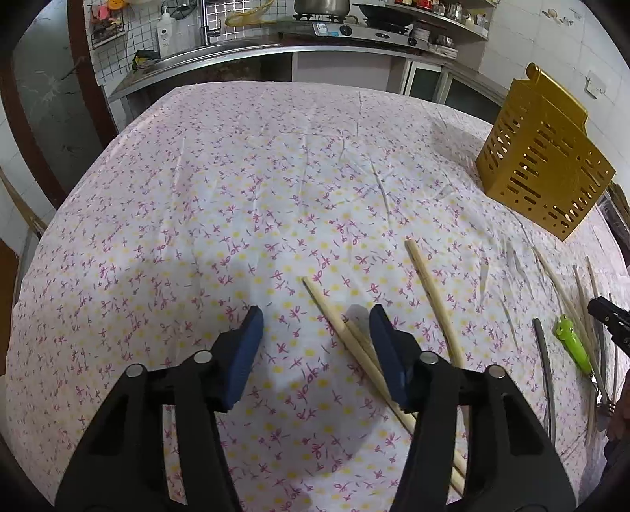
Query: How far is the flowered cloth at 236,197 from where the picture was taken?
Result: about 17.1 centimetres
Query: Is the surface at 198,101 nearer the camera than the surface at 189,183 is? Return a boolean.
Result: false
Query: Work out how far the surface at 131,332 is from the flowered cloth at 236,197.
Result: about 12.1 centimetres
